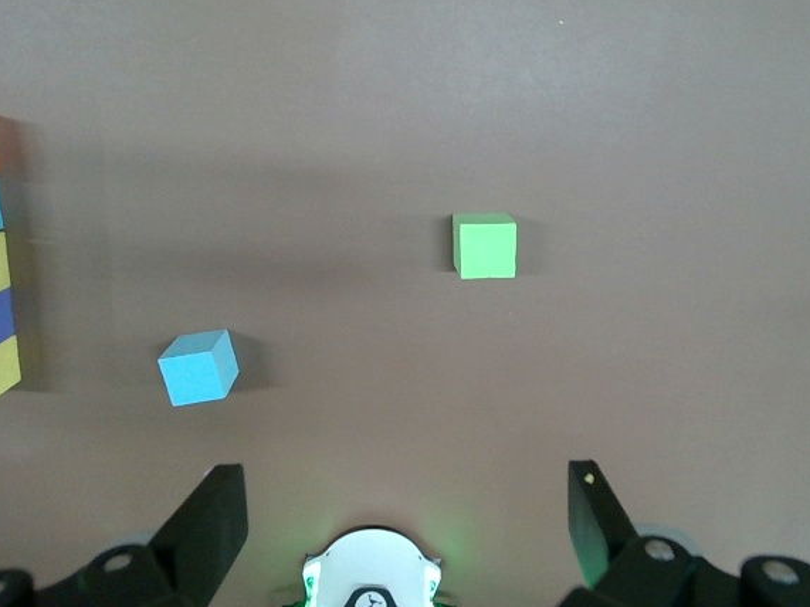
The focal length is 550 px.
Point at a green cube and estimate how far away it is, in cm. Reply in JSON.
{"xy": [484, 237], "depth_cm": 57.0}
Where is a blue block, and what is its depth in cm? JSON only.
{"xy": [200, 369], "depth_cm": 58.8}
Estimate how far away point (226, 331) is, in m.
0.643
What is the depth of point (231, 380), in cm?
62.6
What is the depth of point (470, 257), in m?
0.575
